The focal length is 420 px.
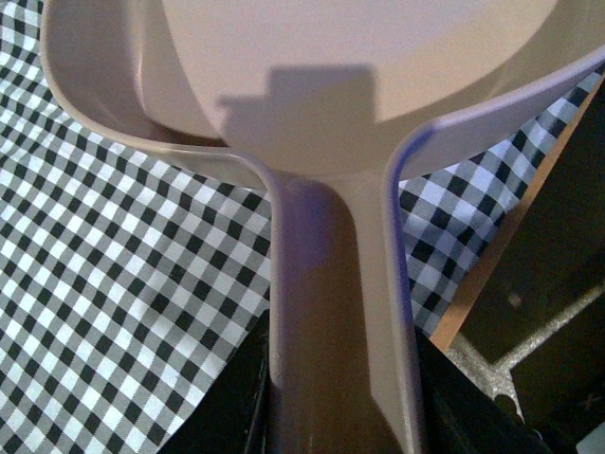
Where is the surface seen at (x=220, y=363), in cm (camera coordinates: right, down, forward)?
(-4.7, 7.8, 23.9)

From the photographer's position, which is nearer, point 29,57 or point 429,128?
point 429,128

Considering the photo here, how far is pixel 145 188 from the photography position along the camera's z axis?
0.282 metres

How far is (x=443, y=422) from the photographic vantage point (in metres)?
0.069

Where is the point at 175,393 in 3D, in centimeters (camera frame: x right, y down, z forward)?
(-7.4, 9.7, 24.3)

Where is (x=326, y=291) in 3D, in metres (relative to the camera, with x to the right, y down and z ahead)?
(0.006, 0.015, 0.098)

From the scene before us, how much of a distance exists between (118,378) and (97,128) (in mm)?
186

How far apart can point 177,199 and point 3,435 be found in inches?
7.50

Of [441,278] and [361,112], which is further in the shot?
[441,278]

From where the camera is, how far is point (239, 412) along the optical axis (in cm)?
6.7

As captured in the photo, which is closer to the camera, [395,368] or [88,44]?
[395,368]

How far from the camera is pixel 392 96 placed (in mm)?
169

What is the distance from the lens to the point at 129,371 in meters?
0.254

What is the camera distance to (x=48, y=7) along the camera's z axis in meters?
0.167

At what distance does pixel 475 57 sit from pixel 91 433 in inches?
11.28

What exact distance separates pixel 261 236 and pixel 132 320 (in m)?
0.097

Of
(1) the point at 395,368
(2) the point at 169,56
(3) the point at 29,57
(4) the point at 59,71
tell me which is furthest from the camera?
(3) the point at 29,57

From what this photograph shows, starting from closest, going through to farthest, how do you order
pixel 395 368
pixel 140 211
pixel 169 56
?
pixel 395 368 → pixel 169 56 → pixel 140 211

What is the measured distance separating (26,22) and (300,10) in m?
0.286

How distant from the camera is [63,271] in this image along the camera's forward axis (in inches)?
11.11

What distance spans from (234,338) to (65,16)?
0.177m

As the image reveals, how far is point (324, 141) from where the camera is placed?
171mm

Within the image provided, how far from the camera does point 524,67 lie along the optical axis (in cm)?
15.7
